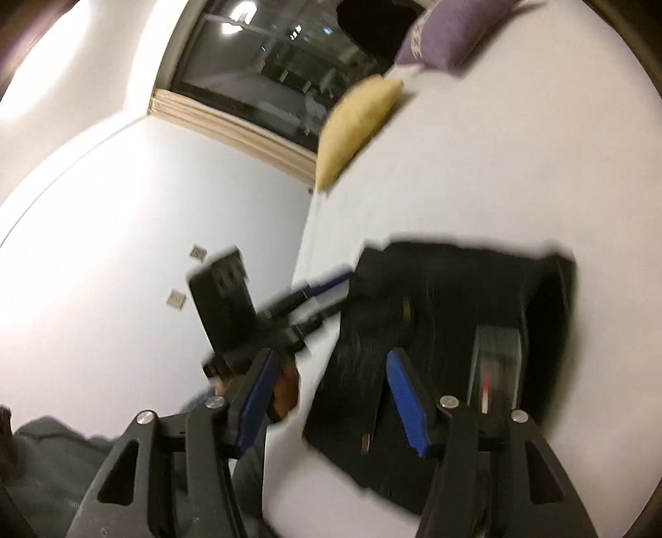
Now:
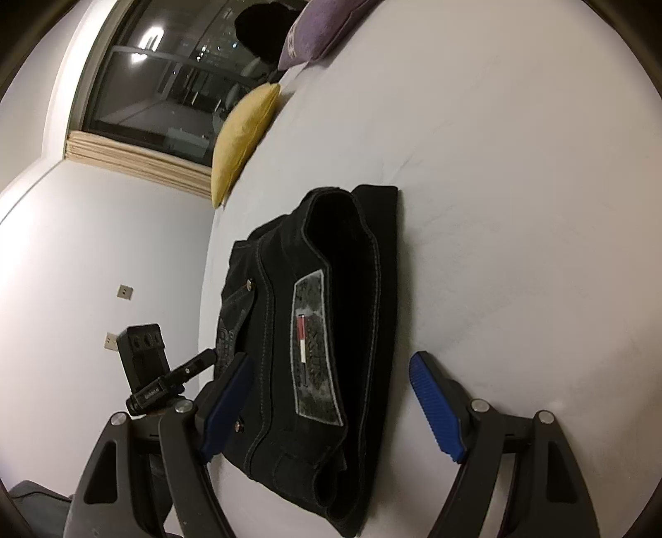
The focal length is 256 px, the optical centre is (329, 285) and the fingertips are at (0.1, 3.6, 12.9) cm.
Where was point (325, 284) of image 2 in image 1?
[522, 357]
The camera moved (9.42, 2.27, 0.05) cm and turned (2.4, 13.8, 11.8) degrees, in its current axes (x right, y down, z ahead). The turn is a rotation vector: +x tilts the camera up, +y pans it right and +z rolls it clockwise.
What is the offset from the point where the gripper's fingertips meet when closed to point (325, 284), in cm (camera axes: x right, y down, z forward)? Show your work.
Same point in image 1: (522, 357)
Lens distortion: too large to triangulate
Estimated depth: about 12.7 cm
Right of the camera = (x - centre x) * depth / focal length = (325 - 329) * 12.7 / 256 = -0.2 cm
Down from the camera = (y - centre y) * depth / focal length = (284 - 285) * 12.7 / 256 = 0.0 cm
From the fingertips = (right, down, depth) - fingertips = (-0.2, 0.0, 12.7) - (0.1, 3.6, 12.9) = (-0.3, -3.6, -0.2) cm
Between the fingers? no
